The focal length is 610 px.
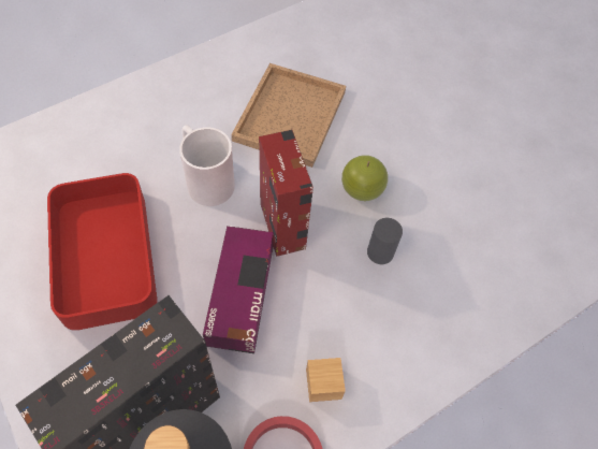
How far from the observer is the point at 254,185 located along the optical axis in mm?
913

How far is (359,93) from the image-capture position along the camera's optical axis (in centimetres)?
100.9

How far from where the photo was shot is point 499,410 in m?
1.484

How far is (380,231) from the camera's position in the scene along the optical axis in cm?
81.0

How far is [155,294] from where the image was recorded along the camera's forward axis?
0.802m

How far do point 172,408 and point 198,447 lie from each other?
0.197 m

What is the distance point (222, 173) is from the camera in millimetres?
833

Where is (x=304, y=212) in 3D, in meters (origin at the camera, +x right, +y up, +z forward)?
(0.006, 0.016, 0.769)

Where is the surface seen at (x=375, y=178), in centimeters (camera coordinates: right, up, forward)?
(10.6, 6.4, 86.0)

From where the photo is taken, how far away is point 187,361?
57.9 cm

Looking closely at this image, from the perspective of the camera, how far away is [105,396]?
542 mm

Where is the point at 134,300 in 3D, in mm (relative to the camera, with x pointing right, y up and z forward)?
(-219, -100, 814)

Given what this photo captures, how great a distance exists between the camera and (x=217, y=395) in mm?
745

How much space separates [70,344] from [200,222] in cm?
23.7
